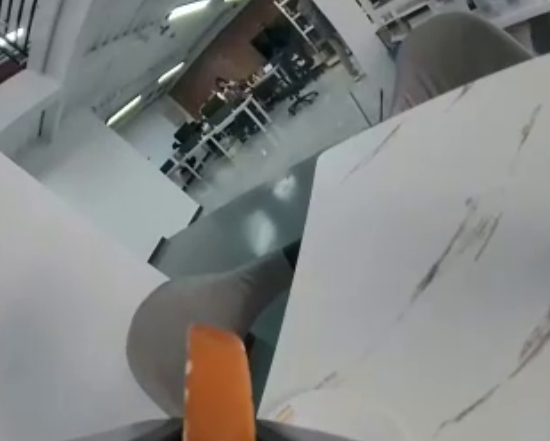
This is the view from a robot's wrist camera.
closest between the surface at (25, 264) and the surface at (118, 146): The surface at (25, 264)
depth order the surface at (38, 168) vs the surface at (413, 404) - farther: The surface at (38, 168)
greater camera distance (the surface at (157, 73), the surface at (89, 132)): The surface at (157, 73)
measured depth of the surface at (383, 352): 0.22 metres
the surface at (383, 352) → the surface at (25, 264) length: 1.05 metres
